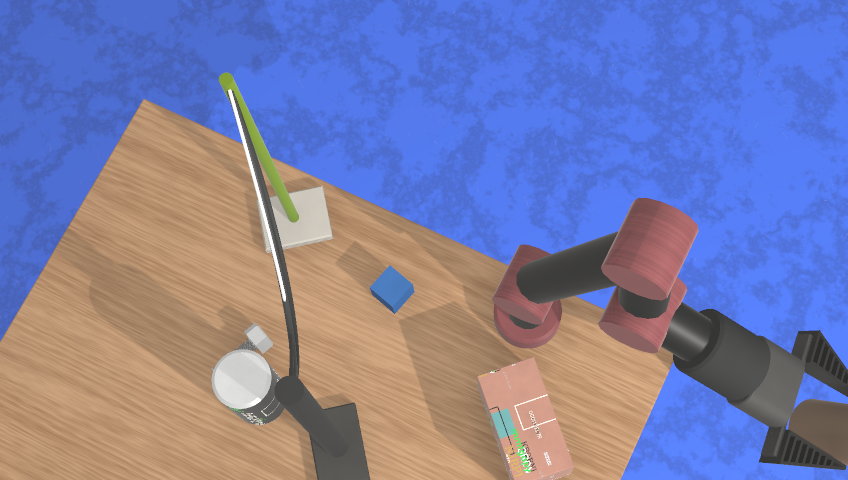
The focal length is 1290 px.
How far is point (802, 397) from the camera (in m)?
2.26
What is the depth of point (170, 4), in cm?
255.7
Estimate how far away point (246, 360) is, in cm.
140.9
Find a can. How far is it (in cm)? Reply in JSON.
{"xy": [247, 386], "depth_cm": 140.0}
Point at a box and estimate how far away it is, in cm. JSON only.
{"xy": [524, 422], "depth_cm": 141.7}
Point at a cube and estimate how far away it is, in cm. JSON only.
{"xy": [392, 289], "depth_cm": 151.2}
